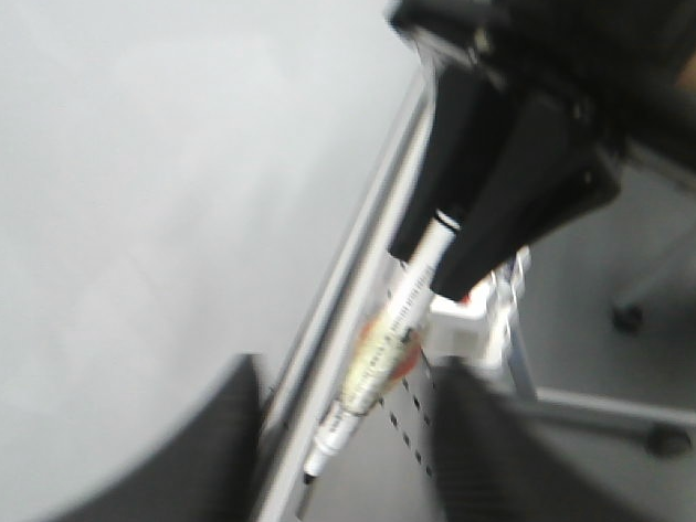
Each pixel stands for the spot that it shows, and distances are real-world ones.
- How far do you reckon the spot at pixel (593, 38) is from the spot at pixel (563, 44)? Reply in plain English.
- The distance of the spot at pixel (593, 38) from the spot at pixel (563, 44) is about 1.1 cm.
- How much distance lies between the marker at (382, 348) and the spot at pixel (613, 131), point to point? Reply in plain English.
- The direct distance between the marker at (382, 348) and the spot at pixel (613, 131) works out to 10.9 cm.
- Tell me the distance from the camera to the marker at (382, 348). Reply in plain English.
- The distance between the lens and the marker at (382, 348) is 21.1 cm.
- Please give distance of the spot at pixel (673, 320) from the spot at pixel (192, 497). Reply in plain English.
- The vector from the spot at pixel (673, 320) to the spot at pixel (192, 497) has a length of 121.4 cm.
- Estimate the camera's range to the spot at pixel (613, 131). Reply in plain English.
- Looking through the camera, the spot at pixel (613, 131) is about 16.5 cm away.
